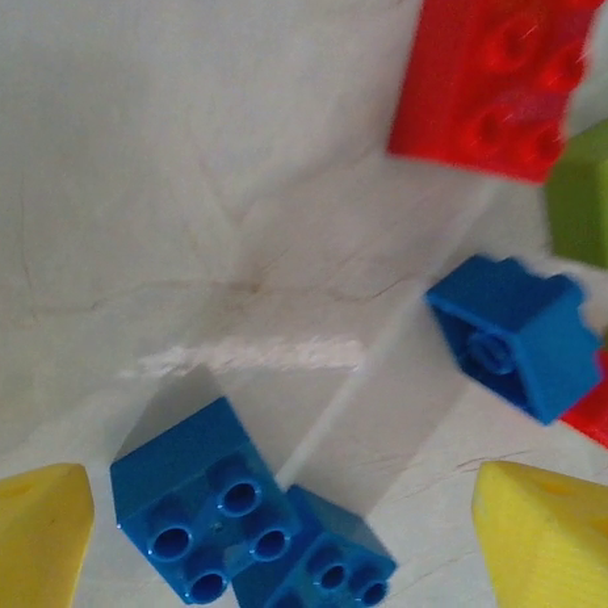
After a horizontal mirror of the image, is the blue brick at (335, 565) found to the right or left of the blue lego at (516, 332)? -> right
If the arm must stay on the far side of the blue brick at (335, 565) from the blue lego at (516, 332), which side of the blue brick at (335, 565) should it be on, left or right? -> left
